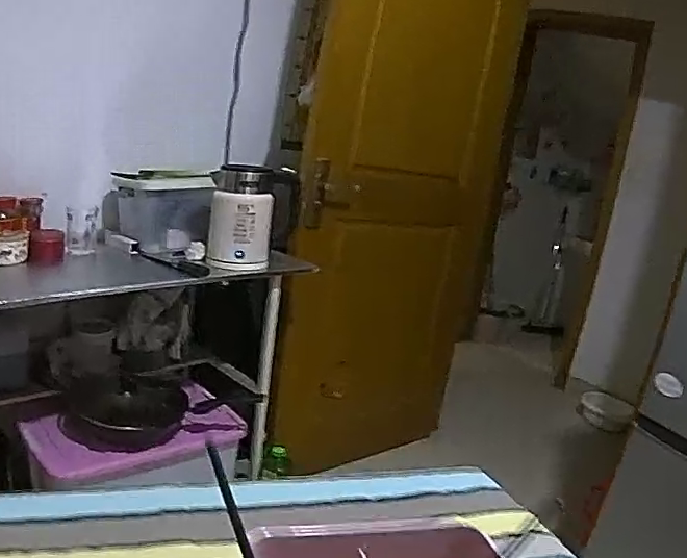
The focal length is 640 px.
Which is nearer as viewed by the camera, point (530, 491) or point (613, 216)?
point (530, 491)

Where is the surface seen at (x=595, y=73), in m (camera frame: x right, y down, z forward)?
(1.378, -1.254, 3.356)

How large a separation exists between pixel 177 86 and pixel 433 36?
29.15 inches

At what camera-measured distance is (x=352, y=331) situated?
1938 mm

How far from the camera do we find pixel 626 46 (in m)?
3.039

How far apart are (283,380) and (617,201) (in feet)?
6.834

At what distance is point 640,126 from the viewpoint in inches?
113.96

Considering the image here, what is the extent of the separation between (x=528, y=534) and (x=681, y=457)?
75.4cm

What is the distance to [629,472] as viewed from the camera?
1.247 metres

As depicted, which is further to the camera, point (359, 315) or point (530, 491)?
point (530, 491)

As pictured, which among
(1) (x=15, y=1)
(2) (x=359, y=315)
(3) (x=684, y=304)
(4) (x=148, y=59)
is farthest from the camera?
(2) (x=359, y=315)

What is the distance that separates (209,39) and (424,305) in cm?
110.8

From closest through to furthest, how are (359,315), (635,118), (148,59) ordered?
1. (148,59)
2. (359,315)
3. (635,118)

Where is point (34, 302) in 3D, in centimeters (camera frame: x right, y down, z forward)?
(-59.0, 1.4, 113.9)

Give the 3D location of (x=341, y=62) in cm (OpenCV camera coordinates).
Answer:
(-1.0, -58.2, 164.5)

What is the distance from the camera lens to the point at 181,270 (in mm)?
1421

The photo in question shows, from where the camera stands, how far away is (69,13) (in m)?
1.455

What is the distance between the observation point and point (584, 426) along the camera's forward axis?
2783 mm

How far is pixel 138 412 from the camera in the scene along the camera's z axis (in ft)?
4.675

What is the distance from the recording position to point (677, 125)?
2741mm

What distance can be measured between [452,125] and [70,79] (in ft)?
3.726

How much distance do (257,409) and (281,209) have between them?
0.528 metres

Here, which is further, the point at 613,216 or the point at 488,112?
the point at 613,216
